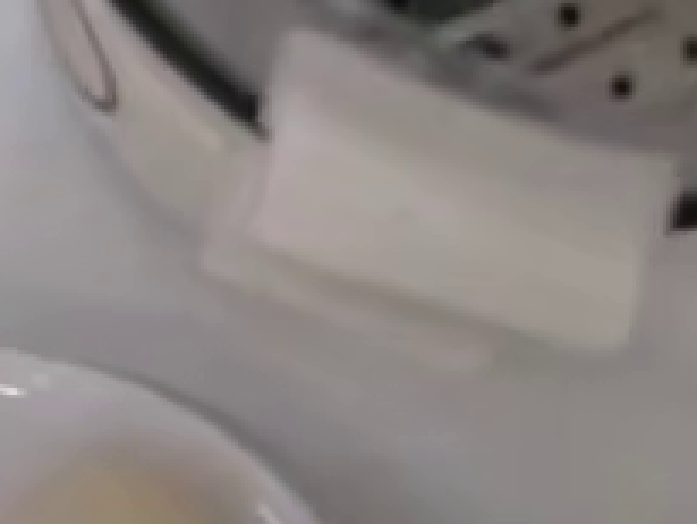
Q1. What's the z-distance of the spot at 487,216 from the camera?
A1. roughly 23.0 cm

Q2. How far is the spot at 634,5 from me, looking through this camera?
A2. roughly 30.5 cm

Q3. How much distance separates the camera from the spot at 457,372?
A3. roughly 43.2 cm

Q4. How much distance lies between the spot at 487,216 and the spot at 538,28, point to point?
A4. roughly 8.6 cm

Q5. Compute the depth of the spot at 185,348 in camera coordinates.
A5. roughly 40.7 cm

